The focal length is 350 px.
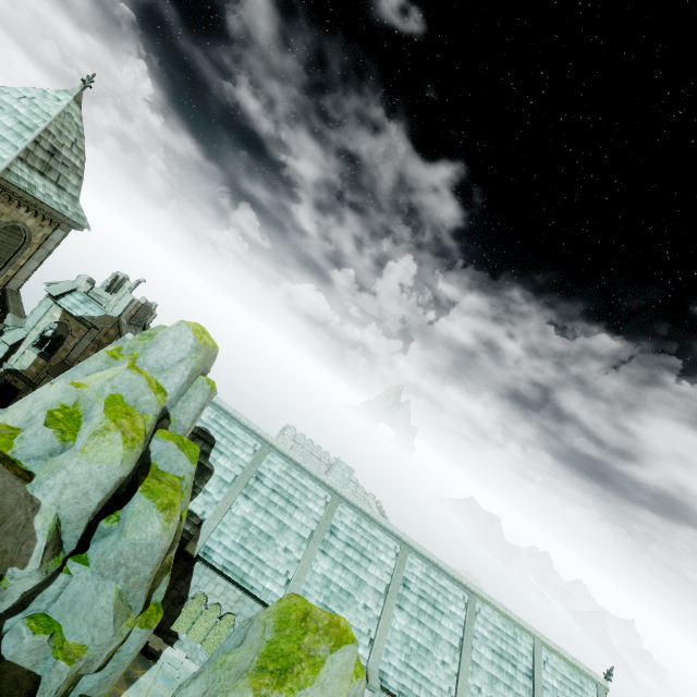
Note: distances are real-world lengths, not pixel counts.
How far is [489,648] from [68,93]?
132 ft

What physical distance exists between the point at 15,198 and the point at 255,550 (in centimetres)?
2128

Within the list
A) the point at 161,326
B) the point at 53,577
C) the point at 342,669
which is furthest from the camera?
the point at 161,326

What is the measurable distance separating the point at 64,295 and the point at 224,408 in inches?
660

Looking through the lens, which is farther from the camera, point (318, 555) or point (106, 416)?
point (318, 555)

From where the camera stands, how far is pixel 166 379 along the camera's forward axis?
14008 mm

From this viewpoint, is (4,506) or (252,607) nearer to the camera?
(4,506)

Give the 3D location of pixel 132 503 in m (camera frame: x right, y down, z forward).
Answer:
(-6.73, 4.83, 10.85)

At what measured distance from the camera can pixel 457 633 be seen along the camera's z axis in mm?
22812

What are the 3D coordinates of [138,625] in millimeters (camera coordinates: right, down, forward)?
(-6847, 9053, 11383)

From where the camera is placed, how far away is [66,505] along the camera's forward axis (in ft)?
31.0

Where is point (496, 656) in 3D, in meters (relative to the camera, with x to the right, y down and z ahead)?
(9.78, 20.39, 23.09)

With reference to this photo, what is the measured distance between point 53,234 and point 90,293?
11.5 metres

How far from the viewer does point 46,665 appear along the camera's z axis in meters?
9.76

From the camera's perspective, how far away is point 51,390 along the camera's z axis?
11367mm

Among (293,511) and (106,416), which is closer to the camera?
(106,416)

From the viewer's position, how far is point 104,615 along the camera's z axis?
1025 cm

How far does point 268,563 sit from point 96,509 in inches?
519

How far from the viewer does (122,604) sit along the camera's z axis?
35.0 ft

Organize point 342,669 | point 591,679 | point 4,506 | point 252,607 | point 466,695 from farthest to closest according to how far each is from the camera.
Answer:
point 591,679
point 466,695
point 252,607
point 342,669
point 4,506

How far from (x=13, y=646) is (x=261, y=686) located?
265 inches

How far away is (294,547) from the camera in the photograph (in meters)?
21.3

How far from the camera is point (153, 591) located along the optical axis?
12188 millimetres
